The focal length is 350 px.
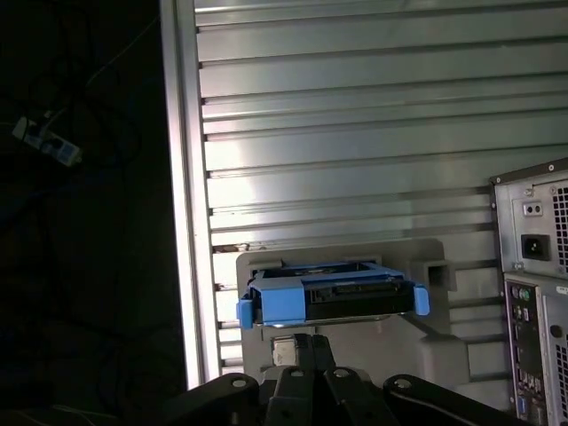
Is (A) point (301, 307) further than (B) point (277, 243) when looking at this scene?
No

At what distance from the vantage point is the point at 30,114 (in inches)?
47.11

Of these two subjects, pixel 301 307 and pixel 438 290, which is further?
pixel 438 290

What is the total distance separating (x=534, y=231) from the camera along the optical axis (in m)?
0.334

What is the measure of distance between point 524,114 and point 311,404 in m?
0.420

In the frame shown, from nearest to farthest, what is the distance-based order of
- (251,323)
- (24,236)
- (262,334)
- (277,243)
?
1. (251,323)
2. (262,334)
3. (277,243)
4. (24,236)

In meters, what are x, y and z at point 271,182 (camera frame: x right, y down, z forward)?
(-0.014, -0.037, 0.374)

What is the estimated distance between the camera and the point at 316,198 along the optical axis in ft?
1.228

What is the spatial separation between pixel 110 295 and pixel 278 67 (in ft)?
3.554

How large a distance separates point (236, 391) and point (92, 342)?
51.41 inches

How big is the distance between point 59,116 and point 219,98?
1110mm

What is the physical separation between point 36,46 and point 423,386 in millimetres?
1573

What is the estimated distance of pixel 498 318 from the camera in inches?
14.63

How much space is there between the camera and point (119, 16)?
1.234 m

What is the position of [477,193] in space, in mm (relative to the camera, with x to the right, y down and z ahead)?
(209, -26, 377)

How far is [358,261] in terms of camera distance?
1.113ft

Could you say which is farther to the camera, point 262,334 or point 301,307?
point 262,334

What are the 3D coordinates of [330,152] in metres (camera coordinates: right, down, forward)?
(0.050, -0.070, 0.376)

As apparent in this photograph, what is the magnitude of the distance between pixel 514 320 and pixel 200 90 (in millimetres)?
405

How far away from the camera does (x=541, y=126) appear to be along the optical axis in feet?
1.250

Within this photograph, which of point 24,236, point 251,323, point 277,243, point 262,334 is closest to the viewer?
point 251,323

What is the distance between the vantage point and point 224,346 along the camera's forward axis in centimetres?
36.6

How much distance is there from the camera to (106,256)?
1.189 meters
